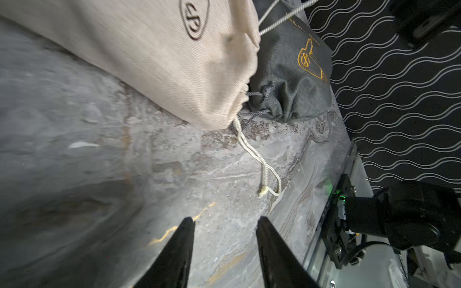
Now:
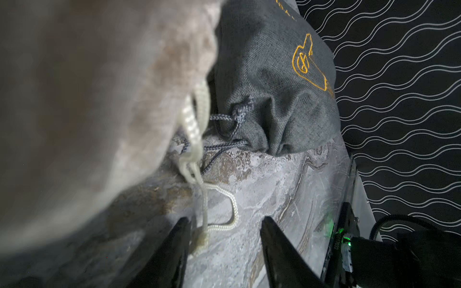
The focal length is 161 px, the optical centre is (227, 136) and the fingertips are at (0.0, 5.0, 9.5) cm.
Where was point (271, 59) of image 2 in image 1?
[284, 58]
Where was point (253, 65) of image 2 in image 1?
[274, 63]
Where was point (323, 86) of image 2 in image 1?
[319, 75]
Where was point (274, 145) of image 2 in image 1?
[286, 112]
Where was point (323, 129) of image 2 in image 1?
[318, 102]
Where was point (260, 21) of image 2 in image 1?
[277, 34]
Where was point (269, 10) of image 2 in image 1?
[283, 26]
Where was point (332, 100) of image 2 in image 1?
[325, 85]
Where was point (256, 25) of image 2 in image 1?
[275, 37]
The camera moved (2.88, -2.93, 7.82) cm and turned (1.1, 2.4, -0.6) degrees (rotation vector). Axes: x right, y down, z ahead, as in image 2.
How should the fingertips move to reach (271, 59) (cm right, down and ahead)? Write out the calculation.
In image 1: (284, 58)
Lens distortion: small
Without the rotation = (284, 58) rotated by (-1.1, -2.4, 0.6) degrees = (277, 63)
Disparity in x = 277 - 271 = 6 px, too small to triangulate
Estimated depth: about 12.2 cm
Right of the camera: about 3.3 cm
Down from the camera: about -5.4 cm
Offset = (right, down, depth) - fingertips = (3.3, -5.4, 12.2) - (0.0, 5.0, 9.5) = (3.3, -10.4, 2.7) cm
Is that point where the fingertips would close? no
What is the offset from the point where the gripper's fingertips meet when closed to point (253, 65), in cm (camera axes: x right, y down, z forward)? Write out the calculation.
In image 1: (274, 63)
Lens distortion: small
Without the rotation = (274, 63) rotated by (-1.1, -2.4, 0.6) degrees = (267, 68)
Disparity in x = 267 - 253 = 14 px
Pixels from centre = 267 - 227 = 40 px
Depth = (focal length * move right - pixels from centre * move ahead) / disparity = (161 * 2.88 - 40 * 7.82) / 14 = (463.68 - 312.8) / 14 = 150.88 / 14 = 10.8 cm
Right of the camera: about 1.8 cm
Down from the camera: about -4.4 cm
Offset = (right, down, depth) - fingertips = (1.8, -4.4, 10.8) - (0.0, 5.0, 9.5) = (1.8, -9.4, 1.3) cm
Is that point where the fingertips would close? no
